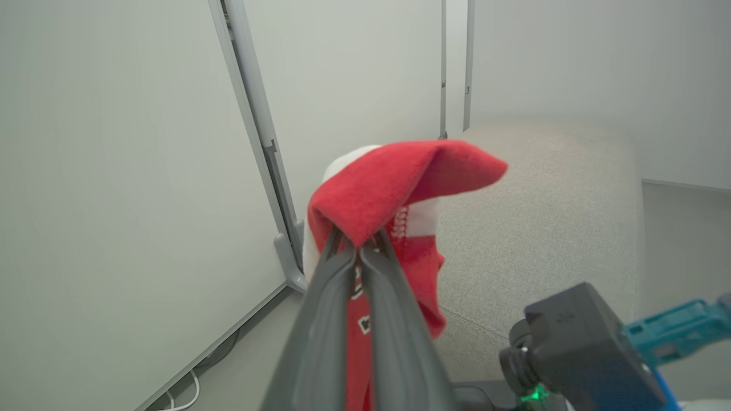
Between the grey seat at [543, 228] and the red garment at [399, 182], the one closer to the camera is the red garment.
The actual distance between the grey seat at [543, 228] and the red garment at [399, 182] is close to 20.3 inches.
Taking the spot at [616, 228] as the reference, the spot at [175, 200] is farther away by 3.5 inches.
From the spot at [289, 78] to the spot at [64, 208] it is 21.0 inches.
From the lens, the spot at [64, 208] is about 16.9 inches away.
